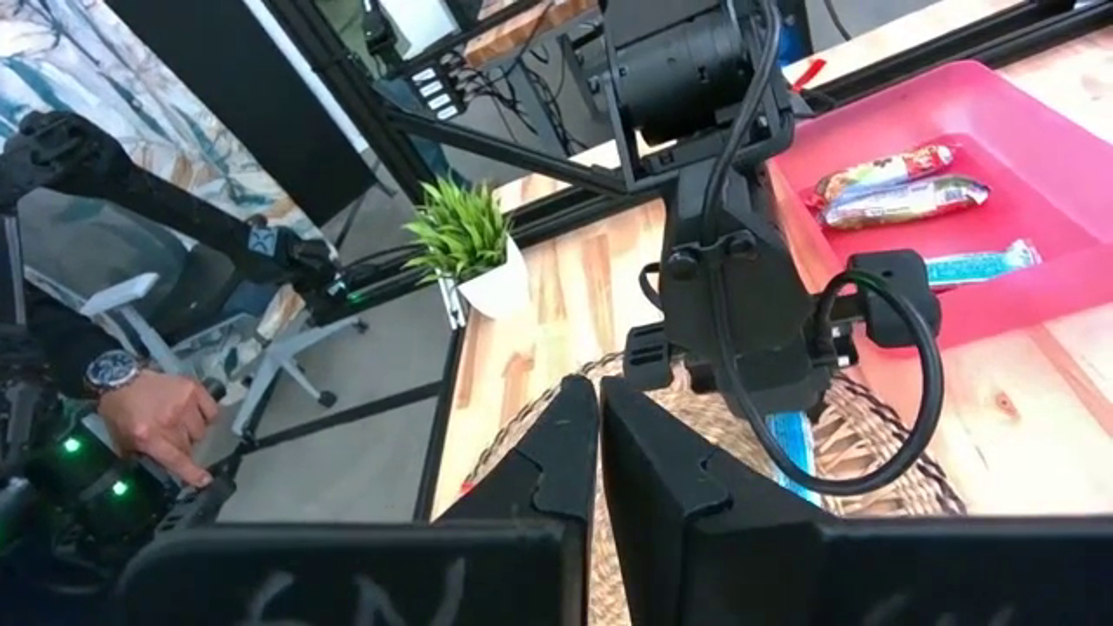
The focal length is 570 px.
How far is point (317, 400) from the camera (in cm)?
220.8
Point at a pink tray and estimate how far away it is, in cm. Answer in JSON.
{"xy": [1030, 153], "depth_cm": 44.8}
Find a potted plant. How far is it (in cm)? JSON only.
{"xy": [461, 225], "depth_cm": 58.5}
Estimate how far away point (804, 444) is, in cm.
37.0
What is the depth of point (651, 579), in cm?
7.4
